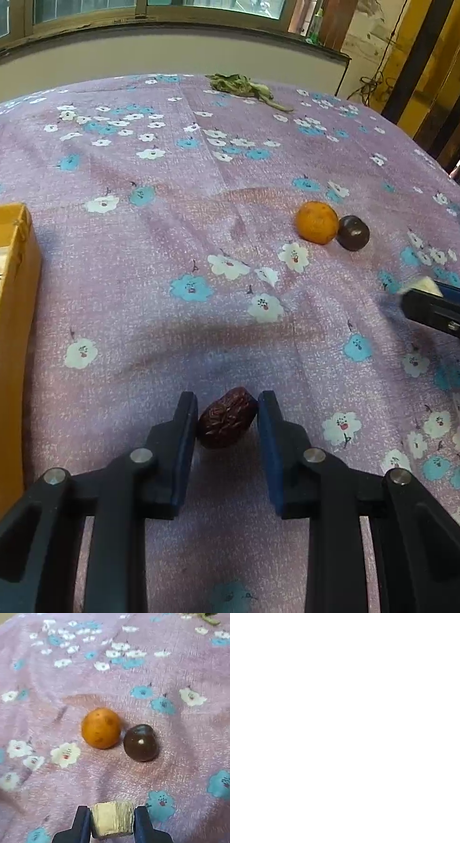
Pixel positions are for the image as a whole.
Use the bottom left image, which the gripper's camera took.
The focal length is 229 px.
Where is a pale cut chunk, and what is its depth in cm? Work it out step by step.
Pixel: (111, 819)
Endpoints: (111, 801), (115, 836)
Size in pixels = sqrt((115 - 111)^2 + (836 - 801)^2) = 35 px
Real size ≈ 1.8 cm
Depth = focal length * real size / size in pixels = 229 * 1.8 / 35 = 11.8 cm
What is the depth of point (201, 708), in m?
0.19
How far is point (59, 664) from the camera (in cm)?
29.0
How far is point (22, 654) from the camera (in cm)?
34.3
